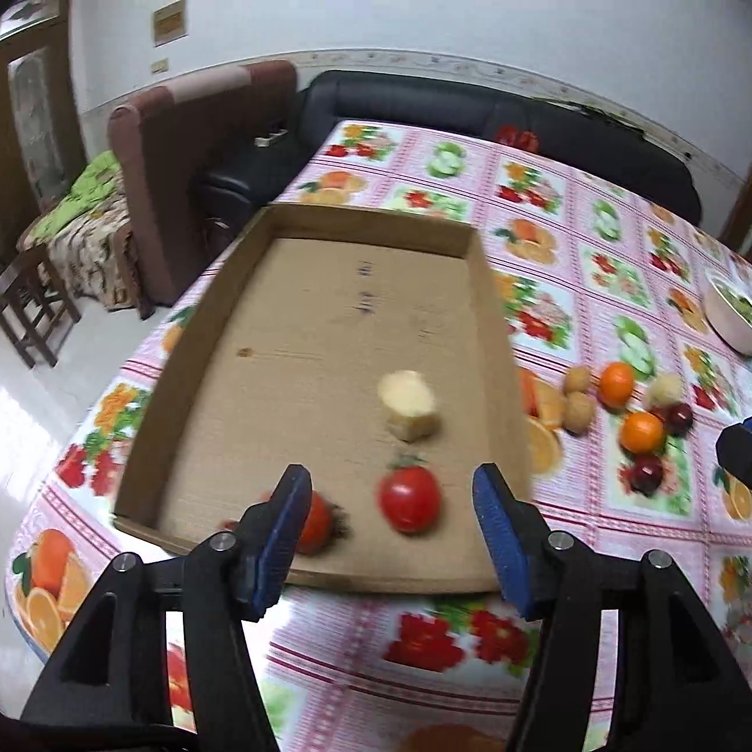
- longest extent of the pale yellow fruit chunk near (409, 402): 4.3 cm.
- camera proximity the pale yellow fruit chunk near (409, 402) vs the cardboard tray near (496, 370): The pale yellow fruit chunk.
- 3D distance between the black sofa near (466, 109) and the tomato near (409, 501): 149.7 cm.
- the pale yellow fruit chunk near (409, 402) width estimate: 3.0 cm.
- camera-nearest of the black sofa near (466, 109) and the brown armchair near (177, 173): The brown armchair.
